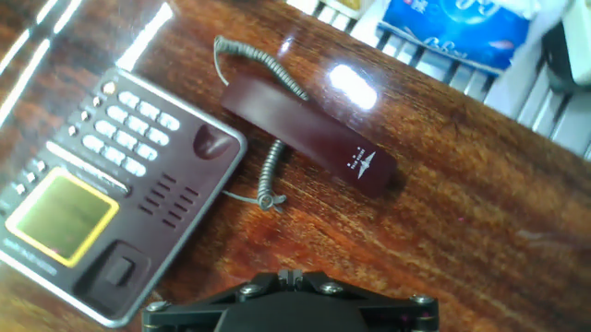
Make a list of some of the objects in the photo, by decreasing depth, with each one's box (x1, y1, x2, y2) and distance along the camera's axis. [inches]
1. maroon telephone handset: [222, 75, 396, 197], 16.0 in
2. blue tissue pack: [380, 0, 530, 74], 15.9 in

